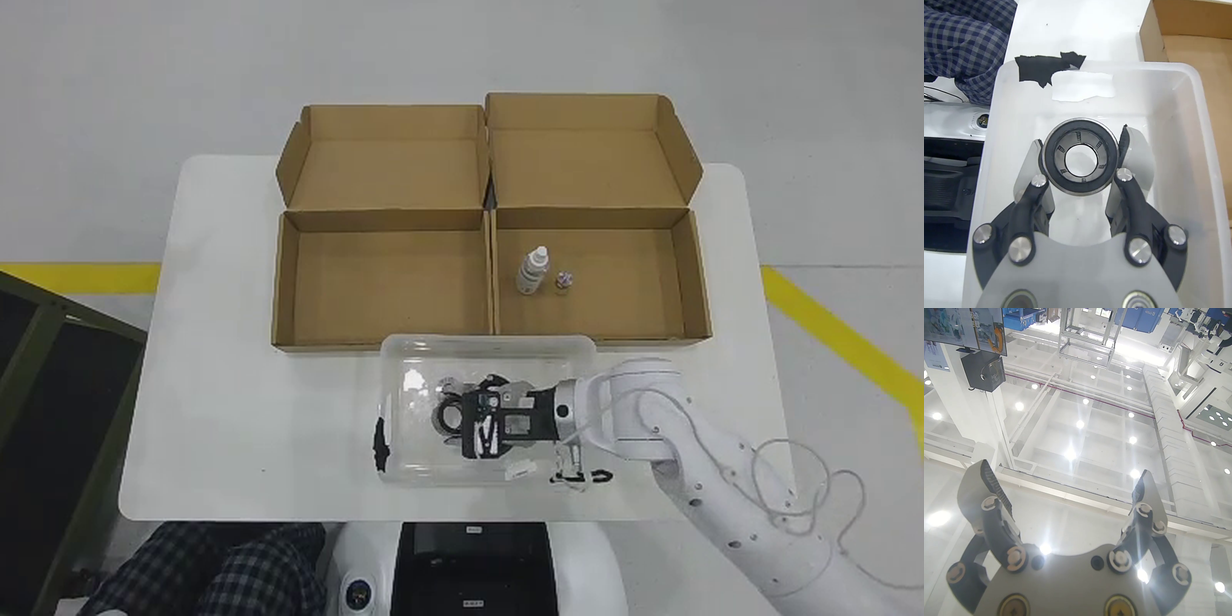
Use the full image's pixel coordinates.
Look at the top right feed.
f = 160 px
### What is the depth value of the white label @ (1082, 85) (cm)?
17.2 centimeters.

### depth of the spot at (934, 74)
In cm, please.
39.0 centimeters.

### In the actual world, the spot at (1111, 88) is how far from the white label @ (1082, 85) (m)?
0.032 meters.

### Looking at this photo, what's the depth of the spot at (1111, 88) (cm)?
17.5 centimeters.

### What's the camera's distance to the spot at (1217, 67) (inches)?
9.6 inches.

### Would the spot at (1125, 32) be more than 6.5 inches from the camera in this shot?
Yes.

